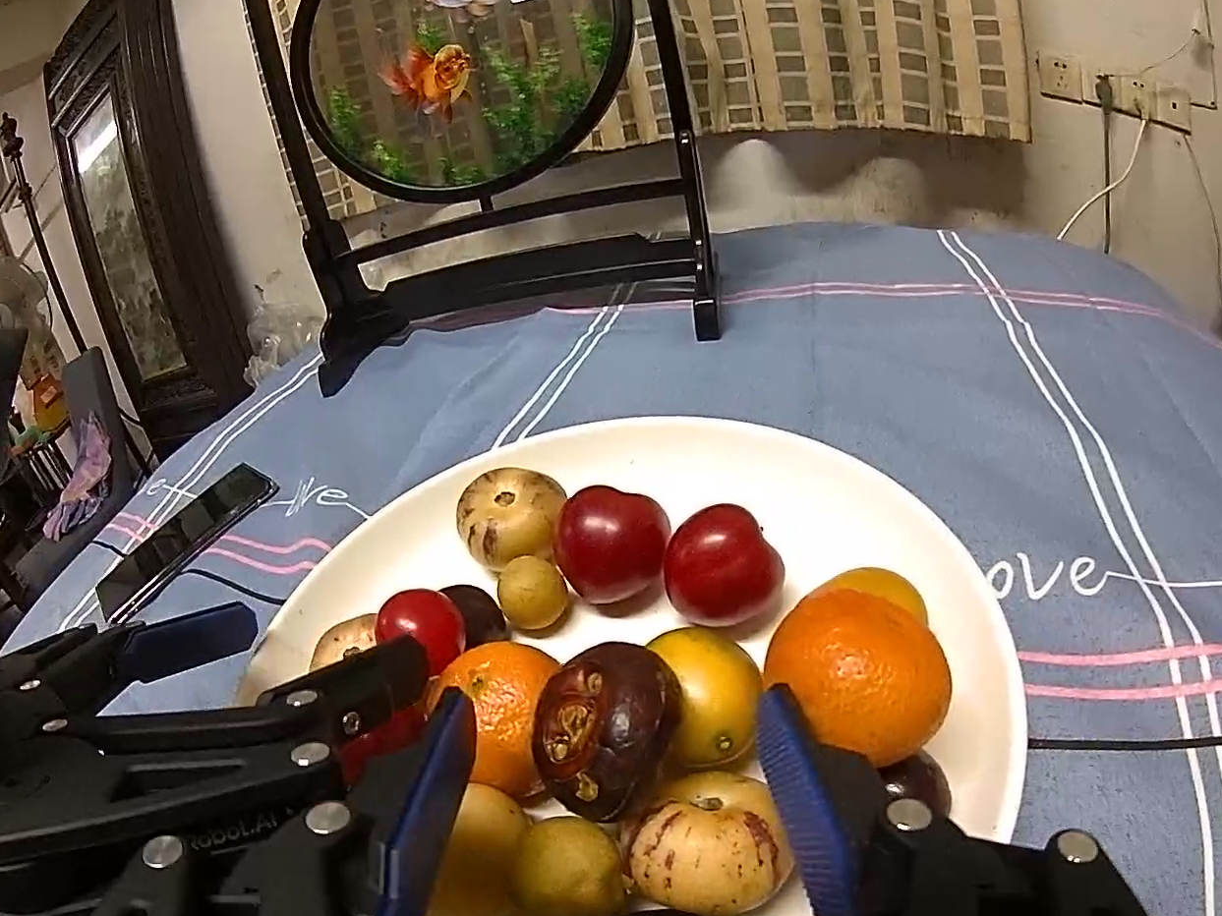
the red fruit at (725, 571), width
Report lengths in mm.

35 millimetres or so.

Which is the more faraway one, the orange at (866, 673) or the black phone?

That would be the black phone.

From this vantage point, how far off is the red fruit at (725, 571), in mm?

Approximately 181 millimetres.

